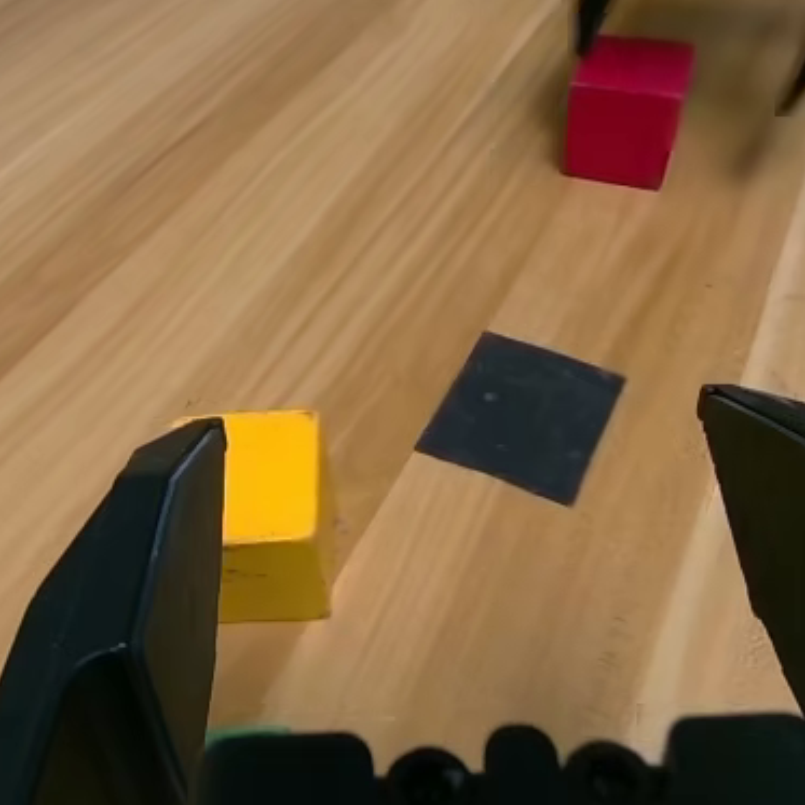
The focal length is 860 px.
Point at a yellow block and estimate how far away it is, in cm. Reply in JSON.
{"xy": [266, 512], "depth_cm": 20.4}
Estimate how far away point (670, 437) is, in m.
0.258
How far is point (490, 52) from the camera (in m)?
0.410
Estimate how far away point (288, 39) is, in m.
0.430
